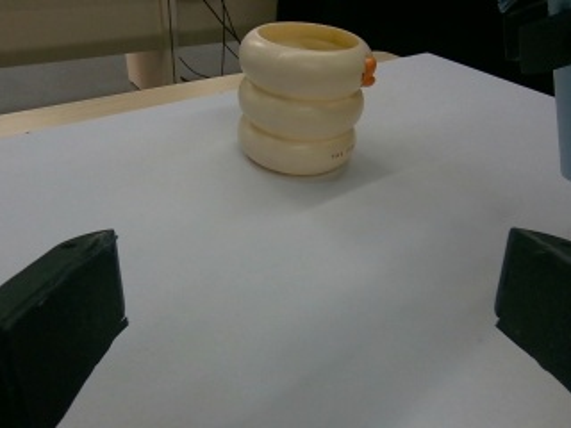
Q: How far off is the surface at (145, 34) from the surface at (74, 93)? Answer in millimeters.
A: Roughly 664 mm in a straight line.
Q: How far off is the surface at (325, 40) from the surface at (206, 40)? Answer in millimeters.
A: Roughly 1569 mm in a straight line.
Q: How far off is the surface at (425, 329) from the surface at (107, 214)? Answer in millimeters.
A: Roughly 214 mm in a straight line.
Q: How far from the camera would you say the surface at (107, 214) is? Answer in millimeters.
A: It's roughly 262 mm from the lens.
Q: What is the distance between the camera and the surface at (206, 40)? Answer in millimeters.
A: Roughly 1711 mm from the viewpoint.
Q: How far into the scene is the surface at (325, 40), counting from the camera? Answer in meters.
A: Depth: 0.326 m.
